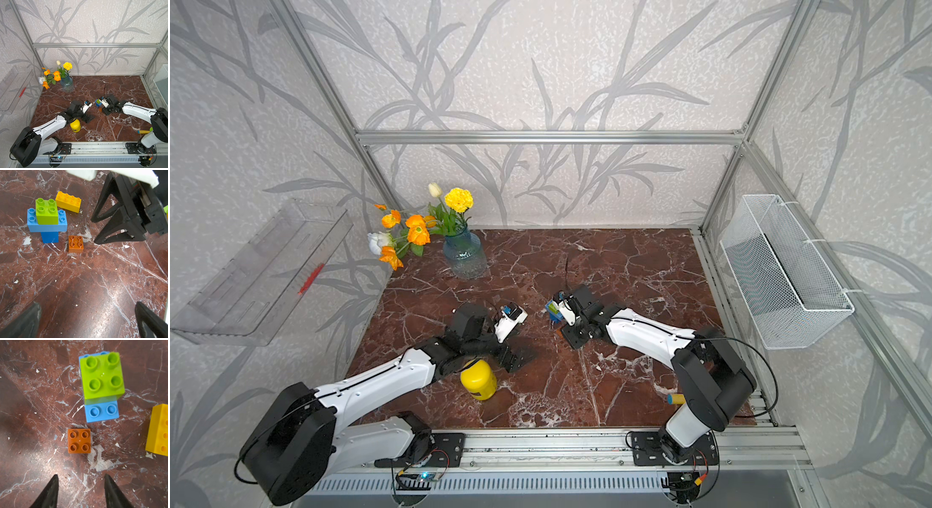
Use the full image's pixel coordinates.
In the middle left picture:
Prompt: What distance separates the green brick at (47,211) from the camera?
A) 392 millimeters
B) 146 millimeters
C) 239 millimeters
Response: B

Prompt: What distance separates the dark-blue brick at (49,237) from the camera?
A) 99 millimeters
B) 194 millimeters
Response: B

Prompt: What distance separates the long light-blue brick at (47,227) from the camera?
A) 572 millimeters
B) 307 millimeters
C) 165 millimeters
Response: C

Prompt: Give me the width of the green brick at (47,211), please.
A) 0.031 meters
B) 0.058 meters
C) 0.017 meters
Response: A

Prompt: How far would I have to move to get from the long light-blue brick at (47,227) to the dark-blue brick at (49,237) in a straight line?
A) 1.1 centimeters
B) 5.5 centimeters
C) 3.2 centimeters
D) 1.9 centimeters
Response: C

